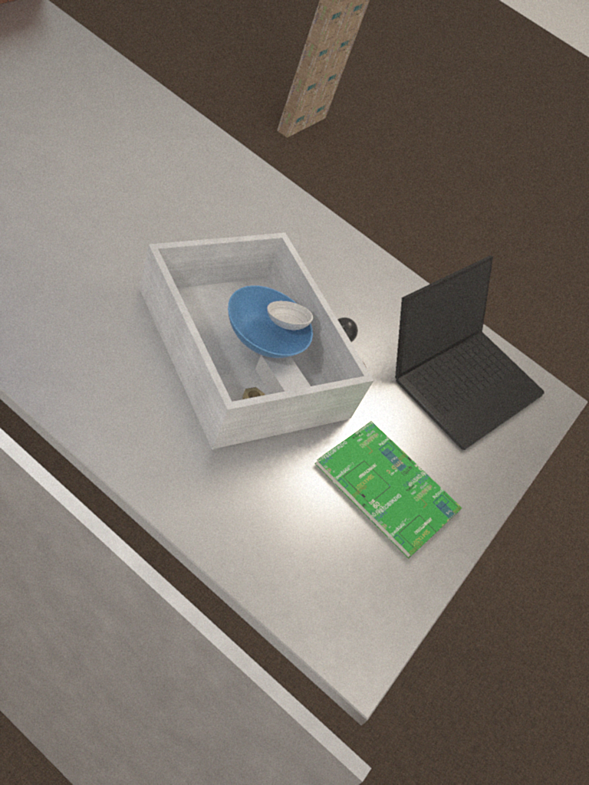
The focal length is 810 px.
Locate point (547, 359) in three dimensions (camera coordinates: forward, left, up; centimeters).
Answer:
(317.4, -98.5, 12.7)

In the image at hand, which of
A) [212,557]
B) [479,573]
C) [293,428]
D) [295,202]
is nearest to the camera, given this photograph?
[212,557]

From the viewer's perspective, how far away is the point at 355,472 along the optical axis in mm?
1497

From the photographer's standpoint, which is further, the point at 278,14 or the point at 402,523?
the point at 278,14

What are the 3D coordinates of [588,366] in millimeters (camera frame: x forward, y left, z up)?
(3225, -1165, 102)

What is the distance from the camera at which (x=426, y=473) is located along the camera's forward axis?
1.546 m

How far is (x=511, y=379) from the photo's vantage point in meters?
1.785

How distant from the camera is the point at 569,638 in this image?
2.406m

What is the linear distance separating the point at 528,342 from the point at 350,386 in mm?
1917

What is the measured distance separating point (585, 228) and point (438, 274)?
1022 millimetres

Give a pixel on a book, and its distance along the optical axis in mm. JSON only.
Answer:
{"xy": [389, 487], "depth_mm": 1498}

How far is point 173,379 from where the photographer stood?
59.89 inches

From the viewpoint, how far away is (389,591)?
137.9cm

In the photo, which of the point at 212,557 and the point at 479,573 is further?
the point at 479,573

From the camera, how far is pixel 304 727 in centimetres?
97.5

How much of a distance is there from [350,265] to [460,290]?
286mm

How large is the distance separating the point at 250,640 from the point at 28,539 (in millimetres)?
1047

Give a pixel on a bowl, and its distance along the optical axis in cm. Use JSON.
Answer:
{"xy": [289, 315], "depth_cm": 160.6}

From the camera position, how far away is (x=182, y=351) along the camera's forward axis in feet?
4.906
